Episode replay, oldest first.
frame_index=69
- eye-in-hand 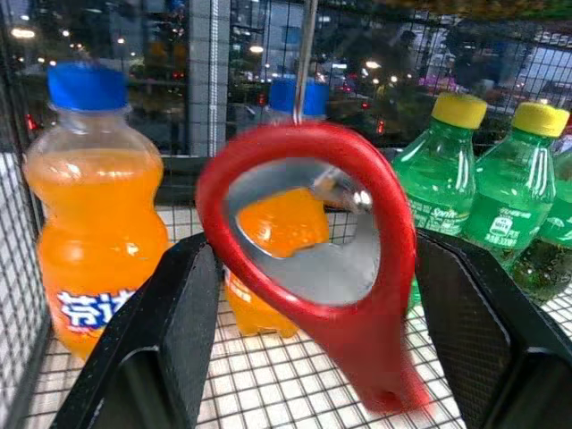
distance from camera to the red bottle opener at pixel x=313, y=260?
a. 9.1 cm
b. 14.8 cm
a
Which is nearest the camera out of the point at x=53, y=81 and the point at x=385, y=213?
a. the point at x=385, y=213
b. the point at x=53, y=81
a
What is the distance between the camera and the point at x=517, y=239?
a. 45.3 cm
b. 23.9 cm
b
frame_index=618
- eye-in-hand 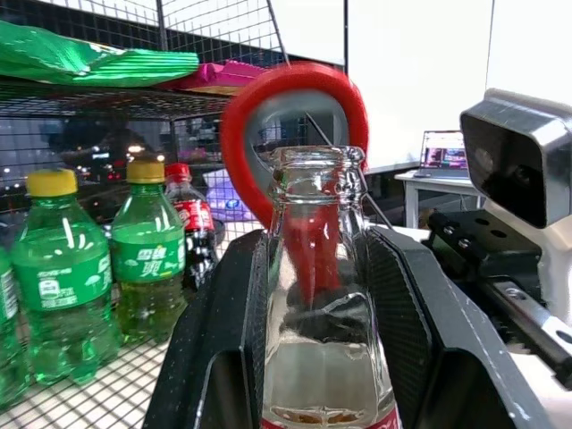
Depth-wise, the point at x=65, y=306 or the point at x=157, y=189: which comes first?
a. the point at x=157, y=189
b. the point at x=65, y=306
b
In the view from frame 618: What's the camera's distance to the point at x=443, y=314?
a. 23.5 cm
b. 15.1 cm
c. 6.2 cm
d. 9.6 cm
c
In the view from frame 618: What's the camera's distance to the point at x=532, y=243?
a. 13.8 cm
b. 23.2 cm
a
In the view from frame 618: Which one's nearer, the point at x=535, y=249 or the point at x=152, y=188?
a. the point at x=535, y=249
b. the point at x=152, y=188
a
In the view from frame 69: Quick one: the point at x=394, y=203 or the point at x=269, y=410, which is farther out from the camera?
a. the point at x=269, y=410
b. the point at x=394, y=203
a
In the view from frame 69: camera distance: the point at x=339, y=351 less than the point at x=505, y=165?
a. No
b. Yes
b
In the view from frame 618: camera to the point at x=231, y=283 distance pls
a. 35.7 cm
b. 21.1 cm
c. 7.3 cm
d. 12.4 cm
c
